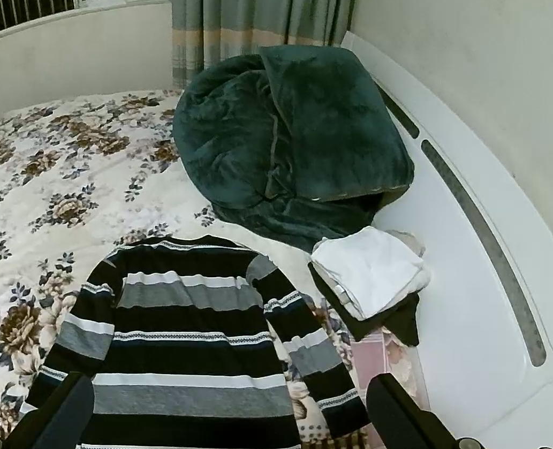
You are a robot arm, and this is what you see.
From the viewpoint of this photo, the spot at pixel (x=258, y=268) is 973 millimetres away.
The photo places the spot at pixel (x=279, y=257) at a depth of 1034 millimetres.
The spot at pixel (x=252, y=296) appears at a camera distance of 917 millimetres.
The camera's distance to the spot at pixel (x=169, y=442) comes out to 587 millimetres.
The direct distance between the spot at pixel (x=168, y=415) and the spot at pixel (x=169, y=442) works out to 67 millimetres.
